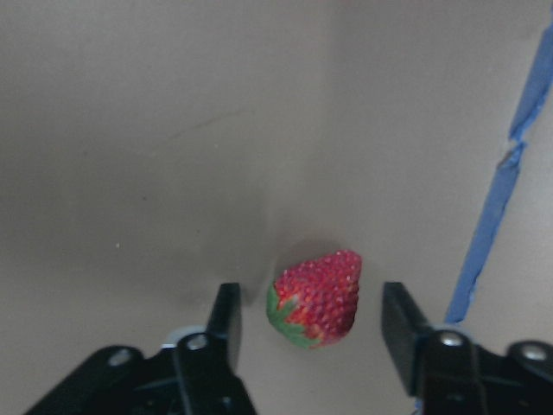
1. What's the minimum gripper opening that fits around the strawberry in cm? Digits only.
3.1
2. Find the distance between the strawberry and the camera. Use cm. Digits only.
13.3
